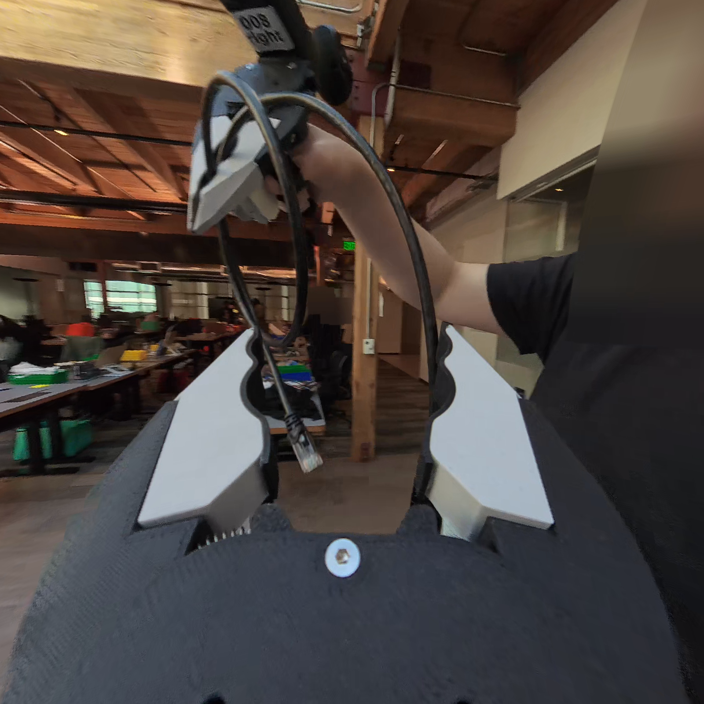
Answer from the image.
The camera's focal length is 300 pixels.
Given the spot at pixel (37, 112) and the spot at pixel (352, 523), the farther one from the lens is the spot at pixel (37, 112).
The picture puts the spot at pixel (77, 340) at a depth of 12.2 ft.
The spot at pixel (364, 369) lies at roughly 8.5 ft from the camera.
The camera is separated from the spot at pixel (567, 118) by 6.6 ft.
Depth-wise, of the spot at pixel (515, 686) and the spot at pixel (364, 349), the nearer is the spot at pixel (515, 686).
